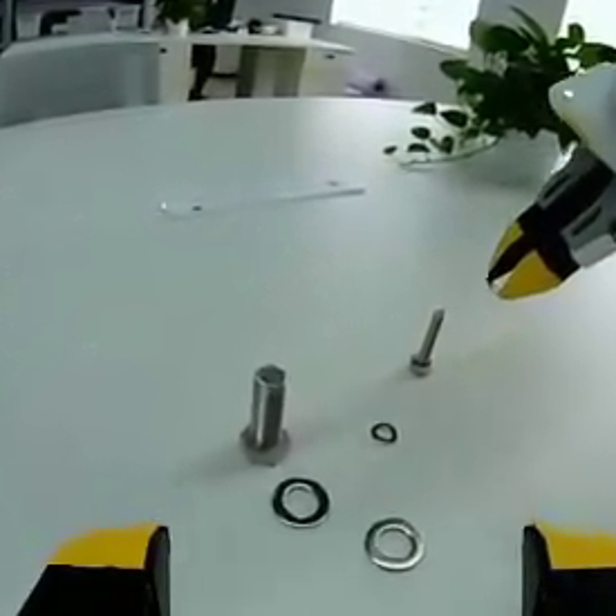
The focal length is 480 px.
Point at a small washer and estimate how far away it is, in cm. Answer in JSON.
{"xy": [287, 487], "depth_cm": 28.6}
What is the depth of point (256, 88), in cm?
303.7
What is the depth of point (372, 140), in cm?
96.2
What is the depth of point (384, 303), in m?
0.468
